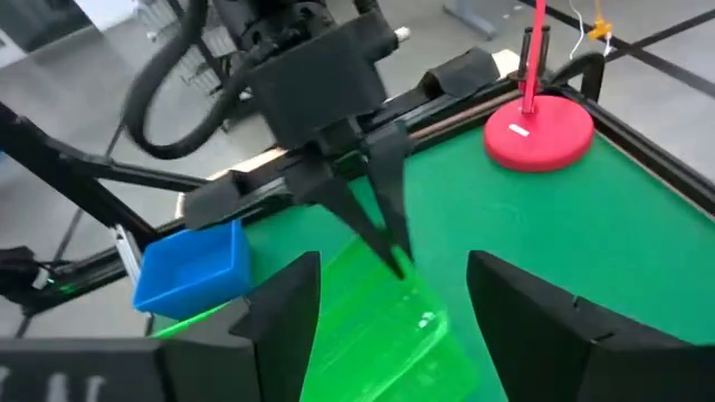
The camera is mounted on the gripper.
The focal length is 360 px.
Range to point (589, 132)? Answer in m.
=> 0.496 m
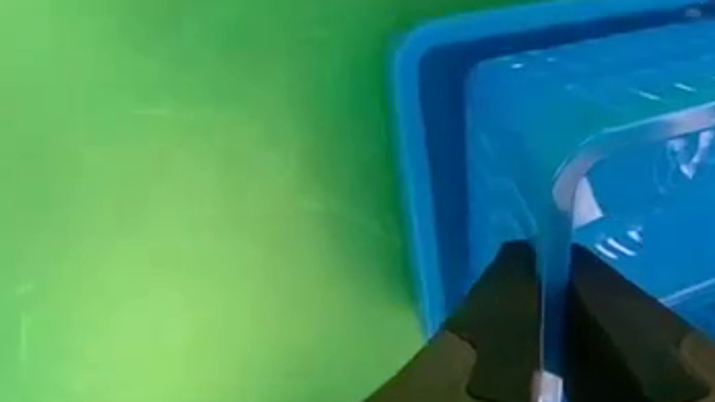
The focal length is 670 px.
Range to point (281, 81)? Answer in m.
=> 0.148 m
